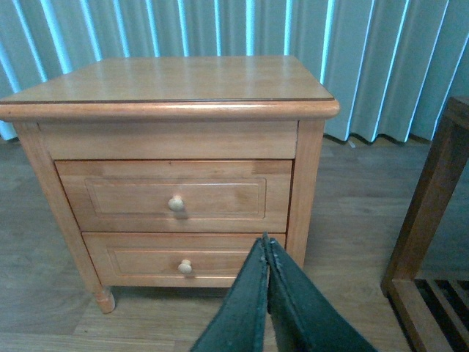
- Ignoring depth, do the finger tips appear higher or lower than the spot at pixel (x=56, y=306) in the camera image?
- Higher.
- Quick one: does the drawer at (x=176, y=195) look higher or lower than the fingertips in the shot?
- Higher.
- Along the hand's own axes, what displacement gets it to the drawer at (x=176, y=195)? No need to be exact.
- Left: 10 centimetres / down: 19 centimetres / forward: 33 centimetres.
